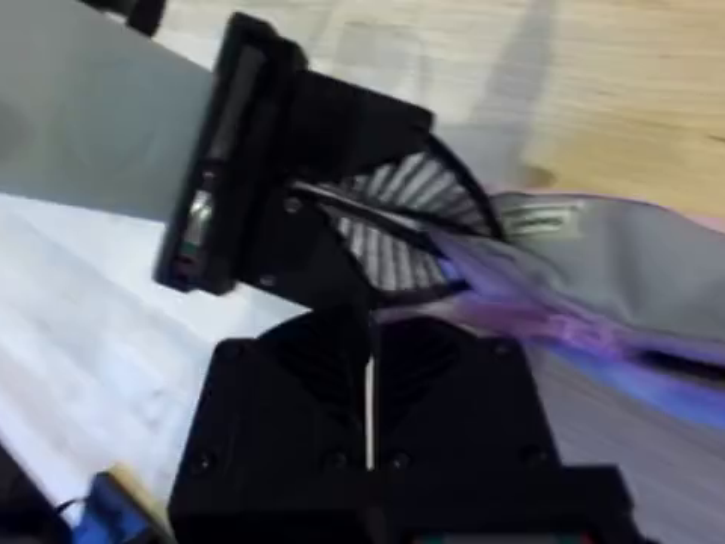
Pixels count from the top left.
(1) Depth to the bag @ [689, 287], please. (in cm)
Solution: Its depth is about 19.4 cm.
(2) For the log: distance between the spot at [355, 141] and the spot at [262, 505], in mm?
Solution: Best guess: 138 mm.
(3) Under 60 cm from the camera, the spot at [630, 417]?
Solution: Yes.
